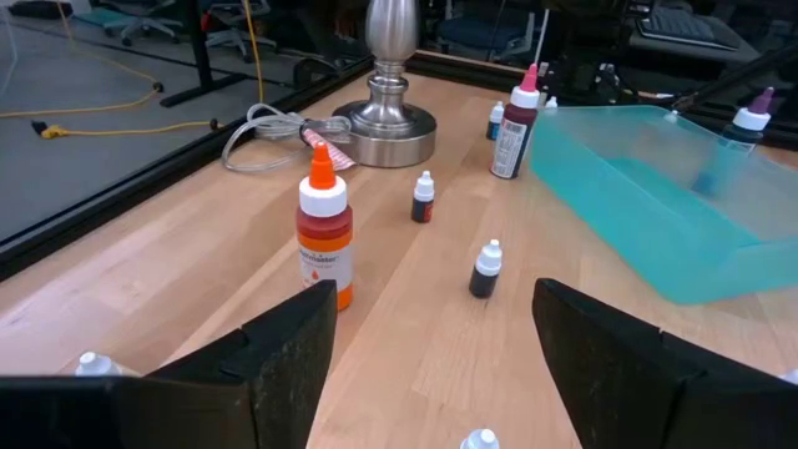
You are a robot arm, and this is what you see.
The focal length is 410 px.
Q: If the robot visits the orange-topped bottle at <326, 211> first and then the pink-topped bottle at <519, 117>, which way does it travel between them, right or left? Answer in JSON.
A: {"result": "right"}
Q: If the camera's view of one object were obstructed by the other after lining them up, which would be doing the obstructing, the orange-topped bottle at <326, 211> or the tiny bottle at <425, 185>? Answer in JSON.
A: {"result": "the orange-topped bottle"}
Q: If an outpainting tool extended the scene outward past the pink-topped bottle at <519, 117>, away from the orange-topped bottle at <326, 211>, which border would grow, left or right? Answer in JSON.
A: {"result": "right"}
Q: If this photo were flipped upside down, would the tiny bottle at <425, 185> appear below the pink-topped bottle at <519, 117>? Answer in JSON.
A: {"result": "no"}
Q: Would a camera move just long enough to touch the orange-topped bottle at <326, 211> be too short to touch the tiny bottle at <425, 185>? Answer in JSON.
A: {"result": "yes"}
